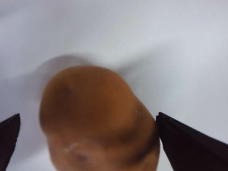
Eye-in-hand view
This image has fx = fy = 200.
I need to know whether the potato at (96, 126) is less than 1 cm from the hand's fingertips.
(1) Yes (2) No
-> 2
